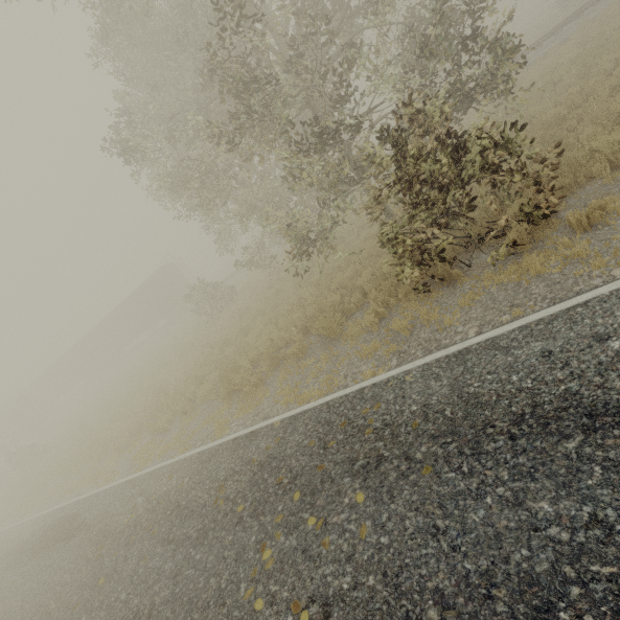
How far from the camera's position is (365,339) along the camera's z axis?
7.77 meters

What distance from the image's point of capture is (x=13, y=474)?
26.4 metres

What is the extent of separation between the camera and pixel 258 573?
4.38 meters

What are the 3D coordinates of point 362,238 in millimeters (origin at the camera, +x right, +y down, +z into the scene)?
(2170, -2941, 13766)

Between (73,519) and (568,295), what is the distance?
14284 mm

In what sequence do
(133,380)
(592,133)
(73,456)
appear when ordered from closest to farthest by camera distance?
(592,133), (73,456), (133,380)

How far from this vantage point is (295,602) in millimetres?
3738

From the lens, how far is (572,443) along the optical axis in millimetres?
3156

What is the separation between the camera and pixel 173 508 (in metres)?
7.12

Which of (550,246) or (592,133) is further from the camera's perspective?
(592,133)

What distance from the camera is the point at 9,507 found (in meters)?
19.7

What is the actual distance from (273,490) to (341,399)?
1900 mm

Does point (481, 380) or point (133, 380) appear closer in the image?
point (481, 380)

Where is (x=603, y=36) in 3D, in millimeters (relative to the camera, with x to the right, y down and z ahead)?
(11265, -10498, 12539)

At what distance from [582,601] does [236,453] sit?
6.08 metres

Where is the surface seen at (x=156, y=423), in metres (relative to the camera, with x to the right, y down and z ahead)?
(-5.54, 4.11, 12.21)

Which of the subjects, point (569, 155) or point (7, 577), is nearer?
point (569, 155)

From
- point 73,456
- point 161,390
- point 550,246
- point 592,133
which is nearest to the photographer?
point 550,246

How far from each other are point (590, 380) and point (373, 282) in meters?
6.20

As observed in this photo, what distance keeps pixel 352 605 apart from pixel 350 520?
33.3 inches

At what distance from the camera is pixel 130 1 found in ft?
30.7
